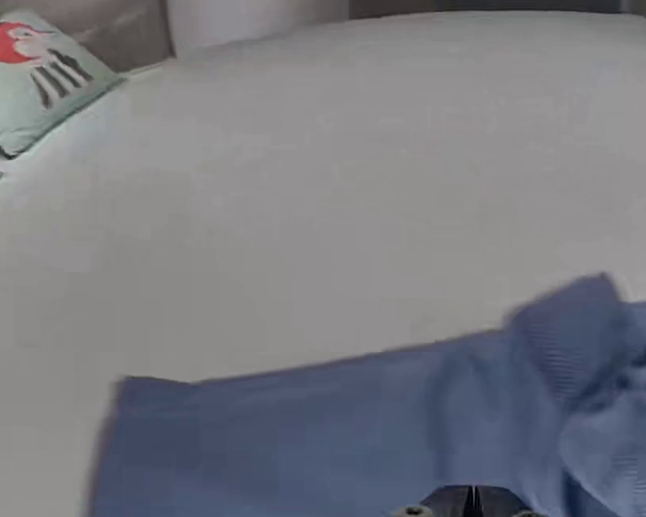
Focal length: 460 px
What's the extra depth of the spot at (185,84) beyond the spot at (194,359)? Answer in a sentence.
Subtracting the depth of the spot at (194,359) from that of the spot at (185,84) gives 58.9 centimeters.
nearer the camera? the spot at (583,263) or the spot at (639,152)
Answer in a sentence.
The spot at (583,263) and the spot at (639,152) differ in depth, and the closer of them is the spot at (583,263).
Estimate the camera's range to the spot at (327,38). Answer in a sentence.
The camera is separated from the spot at (327,38) by 92.0 centimeters.
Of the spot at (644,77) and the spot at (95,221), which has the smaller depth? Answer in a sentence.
Measured from the camera, the closer of the spot at (644,77) and the spot at (95,221) is the spot at (95,221).
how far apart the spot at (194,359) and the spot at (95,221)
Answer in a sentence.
A straight line from the spot at (194,359) to the spot at (95,221) would be 23.2 centimeters long.
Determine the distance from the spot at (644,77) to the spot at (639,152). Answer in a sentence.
Measured in 3D, the distance from the spot at (644,77) to the spot at (639,152) is 28.9 centimeters.
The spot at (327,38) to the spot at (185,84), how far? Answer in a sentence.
The spot at (327,38) and the spot at (185,84) sit about 31.8 centimeters from each other.
